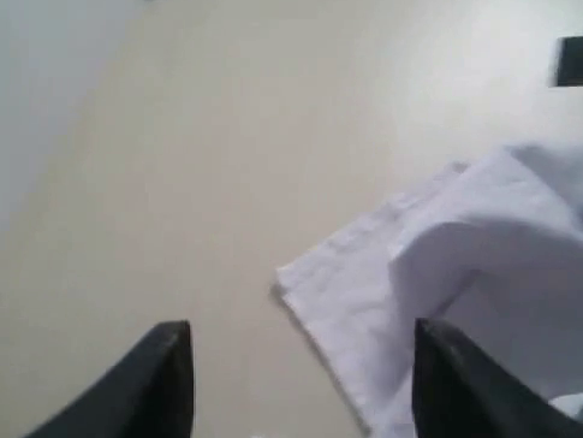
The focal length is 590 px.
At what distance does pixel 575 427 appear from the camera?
78 millimetres

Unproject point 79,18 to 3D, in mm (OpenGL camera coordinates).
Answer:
(-248, 235, -697)

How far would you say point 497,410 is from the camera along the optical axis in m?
0.082

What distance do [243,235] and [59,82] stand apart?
32.5 cm

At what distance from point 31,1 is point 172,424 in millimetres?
645

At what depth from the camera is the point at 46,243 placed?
1.854 ft

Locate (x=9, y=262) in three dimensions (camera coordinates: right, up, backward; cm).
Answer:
(-26.5, -4.1, -56.3)

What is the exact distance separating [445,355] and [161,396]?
0.153 feet

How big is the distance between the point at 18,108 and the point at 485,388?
0.644m

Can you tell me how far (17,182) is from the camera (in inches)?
25.08

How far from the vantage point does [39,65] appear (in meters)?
0.650

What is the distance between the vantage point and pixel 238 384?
0.427 meters

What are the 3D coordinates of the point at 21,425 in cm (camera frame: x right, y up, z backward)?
(-20.6, -15.7, -46.2)

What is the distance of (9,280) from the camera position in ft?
1.809

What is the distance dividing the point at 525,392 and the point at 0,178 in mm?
631

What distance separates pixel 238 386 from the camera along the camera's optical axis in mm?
426

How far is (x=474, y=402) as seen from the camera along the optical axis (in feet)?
0.282

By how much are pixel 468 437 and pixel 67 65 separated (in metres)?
0.694
